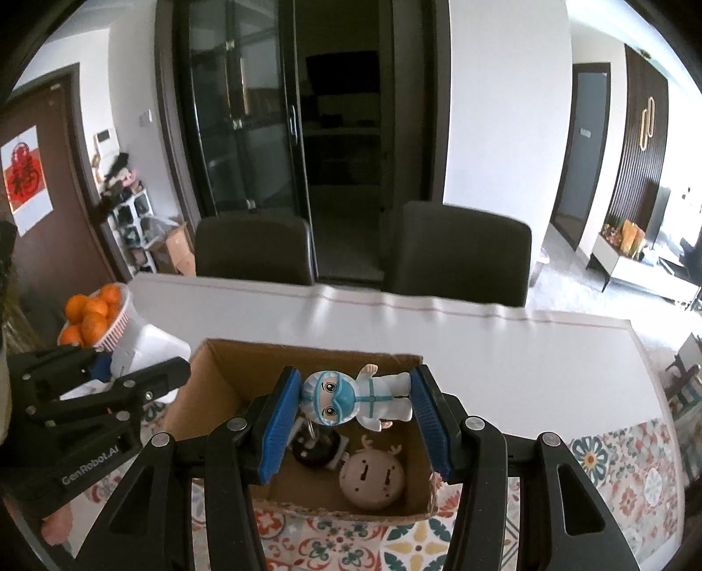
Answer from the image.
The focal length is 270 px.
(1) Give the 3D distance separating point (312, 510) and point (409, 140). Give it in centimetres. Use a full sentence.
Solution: The segment joining point (312, 510) and point (409, 140) has a length of 148 cm.
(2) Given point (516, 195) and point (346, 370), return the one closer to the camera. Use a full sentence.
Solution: Depth-wise, of point (516, 195) and point (346, 370), the nearer is point (346, 370).
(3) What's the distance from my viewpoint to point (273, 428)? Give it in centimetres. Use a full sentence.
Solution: Point (273, 428) is at a depth of 7 cm.
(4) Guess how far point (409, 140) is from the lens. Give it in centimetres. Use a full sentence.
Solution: Point (409, 140) is at a depth of 121 cm.
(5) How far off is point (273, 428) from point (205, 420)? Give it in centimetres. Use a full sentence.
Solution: Point (205, 420) and point (273, 428) are 25 cm apart.
